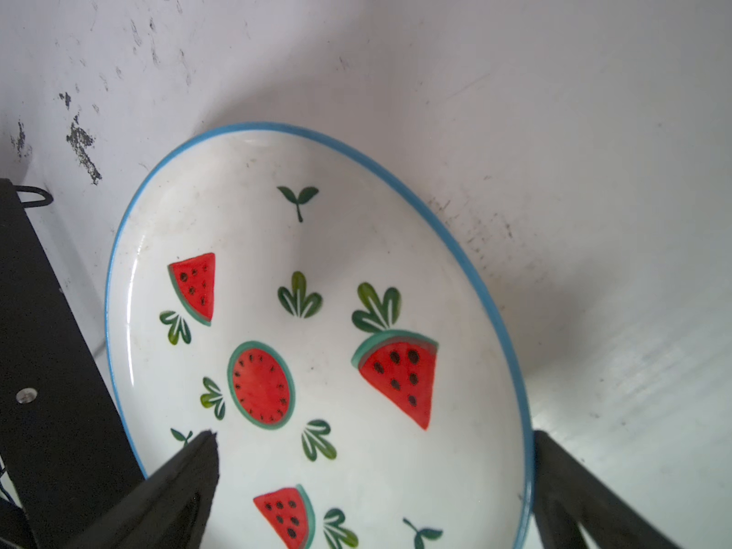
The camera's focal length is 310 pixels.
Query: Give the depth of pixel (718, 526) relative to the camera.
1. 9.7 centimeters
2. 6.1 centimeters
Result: 1.
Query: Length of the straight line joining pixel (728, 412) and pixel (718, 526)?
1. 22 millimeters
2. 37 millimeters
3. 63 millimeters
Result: 2.
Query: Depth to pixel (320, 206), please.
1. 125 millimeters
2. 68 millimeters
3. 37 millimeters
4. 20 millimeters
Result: 1.
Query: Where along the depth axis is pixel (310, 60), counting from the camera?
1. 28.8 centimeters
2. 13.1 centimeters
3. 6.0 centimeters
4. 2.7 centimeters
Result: 2.
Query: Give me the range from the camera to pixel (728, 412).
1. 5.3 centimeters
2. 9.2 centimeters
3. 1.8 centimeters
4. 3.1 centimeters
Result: 2.
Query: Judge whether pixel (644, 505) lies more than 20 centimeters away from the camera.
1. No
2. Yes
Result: 1.
